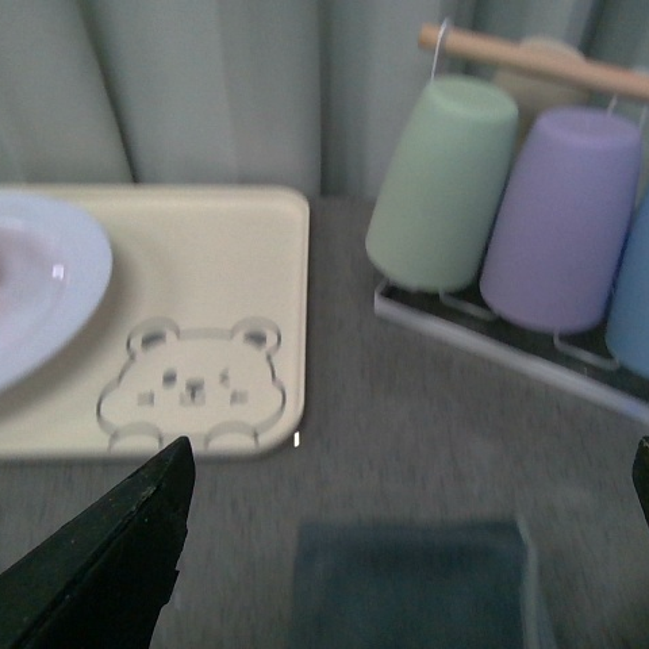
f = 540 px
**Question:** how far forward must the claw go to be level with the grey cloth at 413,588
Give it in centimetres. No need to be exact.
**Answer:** Around 8 centimetres forward.

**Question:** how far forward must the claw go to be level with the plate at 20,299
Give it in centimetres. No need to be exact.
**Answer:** Around 28 centimetres forward.

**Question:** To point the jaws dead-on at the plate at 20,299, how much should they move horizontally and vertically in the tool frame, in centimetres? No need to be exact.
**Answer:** The gripper should go 26 centimetres left and 11 centimetres down.

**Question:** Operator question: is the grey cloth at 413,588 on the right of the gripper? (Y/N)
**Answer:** Y.

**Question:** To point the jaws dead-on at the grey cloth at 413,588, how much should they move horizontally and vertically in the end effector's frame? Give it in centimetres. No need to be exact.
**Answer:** Shift 2 centimetres right and 16 centimetres down.

